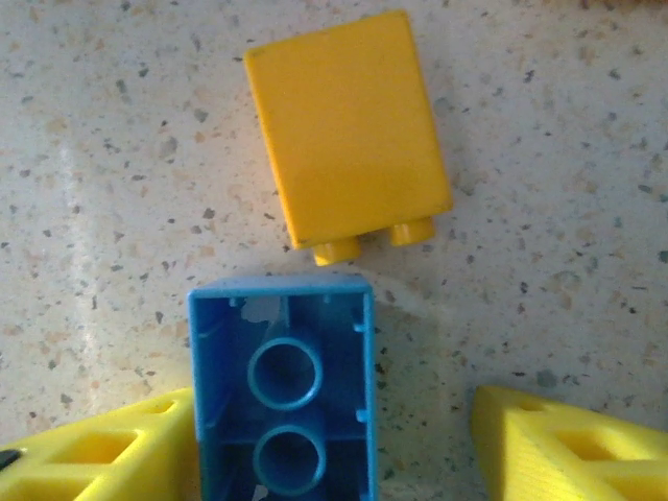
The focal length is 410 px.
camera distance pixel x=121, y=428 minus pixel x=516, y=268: -0.022 m.
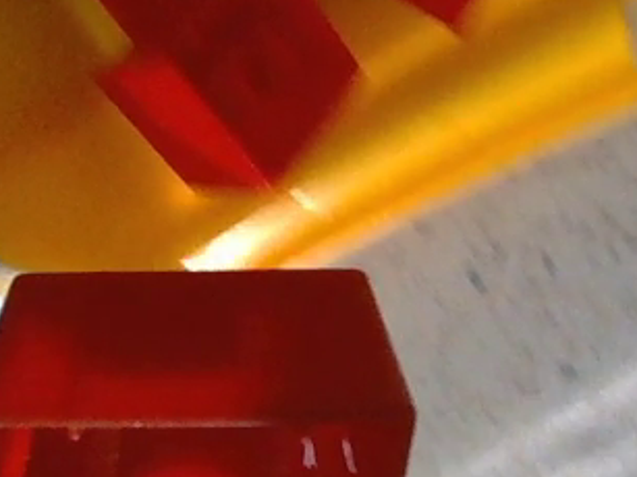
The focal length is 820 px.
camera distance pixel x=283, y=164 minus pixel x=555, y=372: -0.056 m.
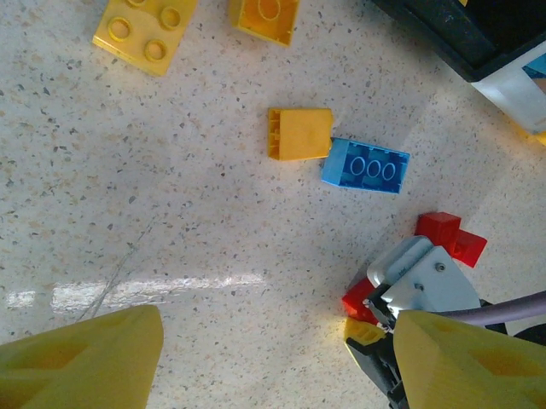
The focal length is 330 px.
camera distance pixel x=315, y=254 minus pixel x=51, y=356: 0.191 m.
